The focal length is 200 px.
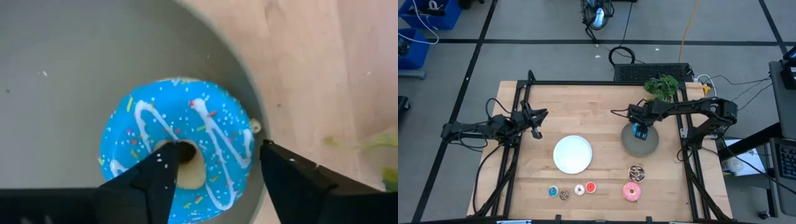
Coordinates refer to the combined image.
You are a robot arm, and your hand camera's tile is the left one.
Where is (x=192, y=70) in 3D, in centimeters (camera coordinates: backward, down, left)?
(-12.4, -2.6, 0.5)

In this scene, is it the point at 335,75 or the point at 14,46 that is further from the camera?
the point at 335,75

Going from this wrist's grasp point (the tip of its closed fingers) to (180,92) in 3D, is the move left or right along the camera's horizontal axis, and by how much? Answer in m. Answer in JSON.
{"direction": "left", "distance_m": 0.020}

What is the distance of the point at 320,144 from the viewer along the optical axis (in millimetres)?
151

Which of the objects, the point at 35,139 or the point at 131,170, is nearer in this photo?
the point at 131,170

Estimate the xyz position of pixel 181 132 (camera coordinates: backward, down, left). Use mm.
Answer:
(-101, 10, 9)

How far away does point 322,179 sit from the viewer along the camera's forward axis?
0.209 ft

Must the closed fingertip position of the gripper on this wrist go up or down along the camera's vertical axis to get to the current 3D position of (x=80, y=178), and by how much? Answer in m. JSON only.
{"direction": "down", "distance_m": 0.024}

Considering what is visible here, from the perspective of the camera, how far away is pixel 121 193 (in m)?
0.04

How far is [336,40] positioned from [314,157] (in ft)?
0.28

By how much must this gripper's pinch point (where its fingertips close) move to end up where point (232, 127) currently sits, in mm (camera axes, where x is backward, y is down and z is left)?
(7, -11, -6)

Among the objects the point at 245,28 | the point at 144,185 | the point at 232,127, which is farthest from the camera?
the point at 245,28

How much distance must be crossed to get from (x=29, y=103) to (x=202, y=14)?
0.368 ft

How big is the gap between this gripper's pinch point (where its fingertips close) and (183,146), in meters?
0.02

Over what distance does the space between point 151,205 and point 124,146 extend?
0.147 feet

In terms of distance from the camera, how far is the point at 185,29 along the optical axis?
11.8cm

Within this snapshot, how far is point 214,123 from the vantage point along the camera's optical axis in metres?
0.10

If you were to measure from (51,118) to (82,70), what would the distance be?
1.38 inches

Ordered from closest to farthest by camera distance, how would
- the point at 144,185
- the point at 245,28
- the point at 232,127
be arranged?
the point at 144,185, the point at 232,127, the point at 245,28

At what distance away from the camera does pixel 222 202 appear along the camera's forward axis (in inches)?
4.41

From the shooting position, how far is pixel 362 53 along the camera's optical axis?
0.451 feet

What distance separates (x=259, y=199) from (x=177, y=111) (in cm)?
9.6

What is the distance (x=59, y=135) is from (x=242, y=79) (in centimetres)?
11.8

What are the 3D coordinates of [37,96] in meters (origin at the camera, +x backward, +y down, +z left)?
(-0.114, -0.010, 0.093)

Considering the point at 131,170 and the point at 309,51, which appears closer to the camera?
the point at 131,170

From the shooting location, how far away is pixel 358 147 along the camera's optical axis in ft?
0.51

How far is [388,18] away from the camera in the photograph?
134 millimetres
